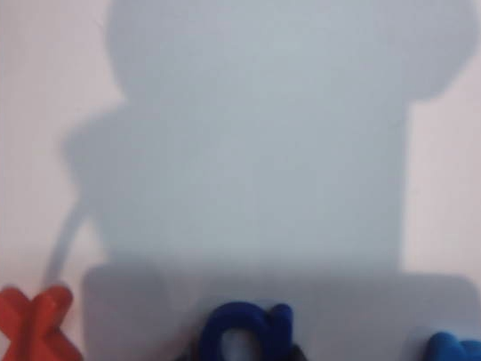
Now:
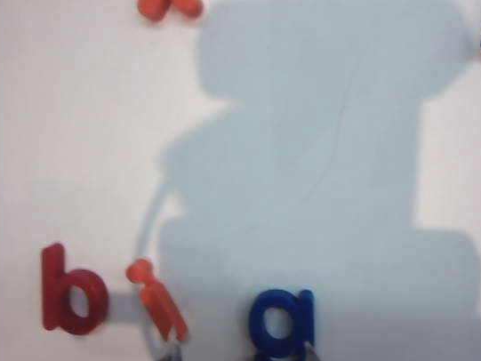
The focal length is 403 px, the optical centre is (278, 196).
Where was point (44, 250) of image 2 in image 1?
out of view
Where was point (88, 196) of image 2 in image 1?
out of view
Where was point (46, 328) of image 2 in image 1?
out of view
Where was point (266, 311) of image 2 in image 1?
moved
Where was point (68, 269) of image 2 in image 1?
out of view
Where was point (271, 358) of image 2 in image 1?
moved
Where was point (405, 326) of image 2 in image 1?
out of view
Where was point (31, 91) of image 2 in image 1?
out of view
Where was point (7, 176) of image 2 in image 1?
out of view
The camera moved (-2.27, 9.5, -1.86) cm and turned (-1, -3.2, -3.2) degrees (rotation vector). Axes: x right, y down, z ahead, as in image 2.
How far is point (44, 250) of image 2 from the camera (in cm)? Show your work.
Same point in image 1: out of view, so can't triangulate
Depth ~ 14.5 cm
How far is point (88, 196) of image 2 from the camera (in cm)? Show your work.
Same point in image 1: out of view, so can't triangulate
Depth ~ 14.3 cm
